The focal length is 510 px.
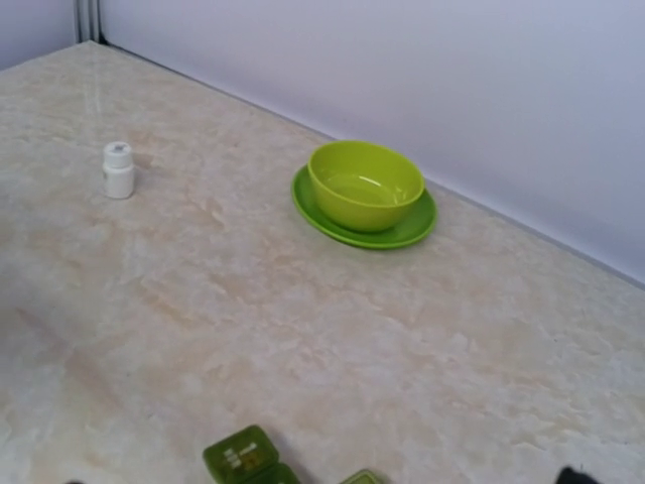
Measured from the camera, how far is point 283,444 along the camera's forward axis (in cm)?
32.5

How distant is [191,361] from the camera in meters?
0.361

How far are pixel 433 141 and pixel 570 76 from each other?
0.586 feet

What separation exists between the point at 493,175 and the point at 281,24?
0.326 m

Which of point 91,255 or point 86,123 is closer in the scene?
point 91,255

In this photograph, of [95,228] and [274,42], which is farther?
[274,42]

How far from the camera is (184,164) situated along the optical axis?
1.780 ft

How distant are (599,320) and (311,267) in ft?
0.937

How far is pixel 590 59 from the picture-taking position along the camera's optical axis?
465mm

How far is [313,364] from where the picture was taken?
0.377 metres

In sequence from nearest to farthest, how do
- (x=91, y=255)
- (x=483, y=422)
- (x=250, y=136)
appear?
(x=483, y=422)
(x=91, y=255)
(x=250, y=136)

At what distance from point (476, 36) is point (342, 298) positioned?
12.48 inches

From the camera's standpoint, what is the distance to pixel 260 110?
0.665 meters

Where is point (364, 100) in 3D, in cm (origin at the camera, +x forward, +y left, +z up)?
(62.7, -5.8, 17.7)

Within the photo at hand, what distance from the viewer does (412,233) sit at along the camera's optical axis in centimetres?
49.6

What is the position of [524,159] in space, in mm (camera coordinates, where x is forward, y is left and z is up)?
(556, -235, 94)

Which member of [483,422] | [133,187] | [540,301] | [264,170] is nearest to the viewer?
[483,422]

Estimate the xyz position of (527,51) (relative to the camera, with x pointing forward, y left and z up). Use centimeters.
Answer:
(49.5, -21.9, 19.8)

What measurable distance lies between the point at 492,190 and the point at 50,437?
1.706ft

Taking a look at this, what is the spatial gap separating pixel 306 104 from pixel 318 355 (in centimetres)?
39.5

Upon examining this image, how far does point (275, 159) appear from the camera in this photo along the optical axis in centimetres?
57.7

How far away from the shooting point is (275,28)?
2.094 ft

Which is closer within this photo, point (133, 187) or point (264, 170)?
point (133, 187)
